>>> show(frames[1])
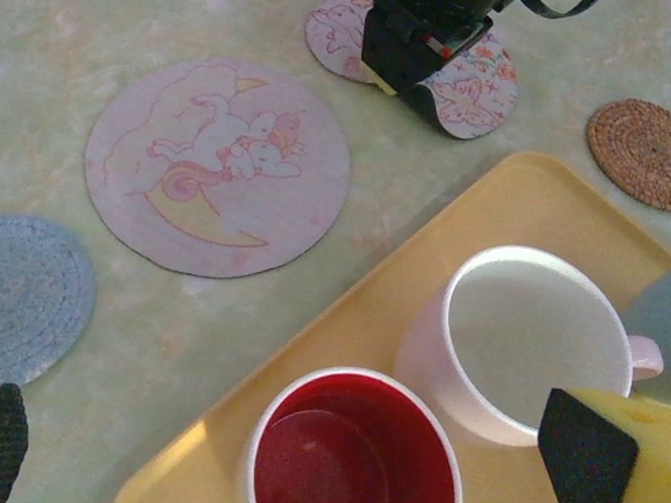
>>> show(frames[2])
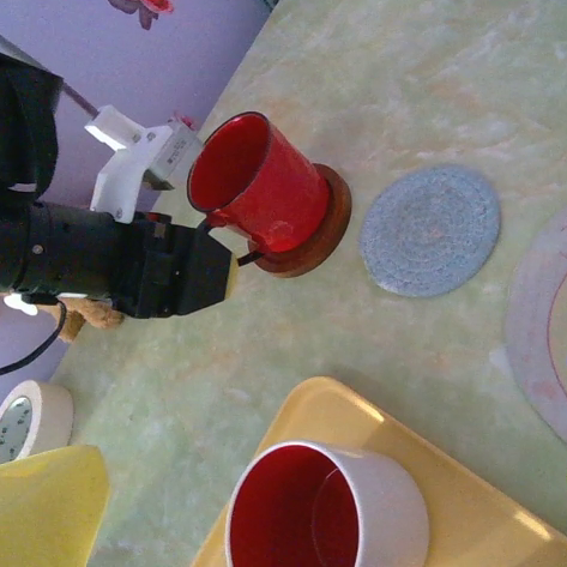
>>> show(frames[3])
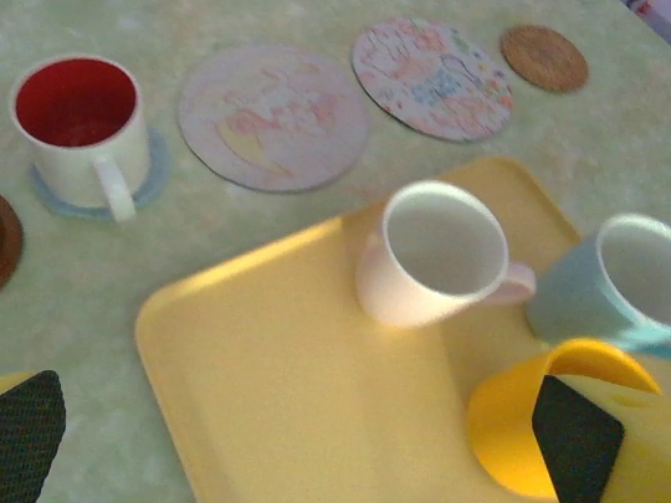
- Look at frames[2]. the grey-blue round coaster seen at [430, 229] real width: 10.6 cm
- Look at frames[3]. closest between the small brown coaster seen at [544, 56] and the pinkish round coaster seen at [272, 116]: The pinkish round coaster
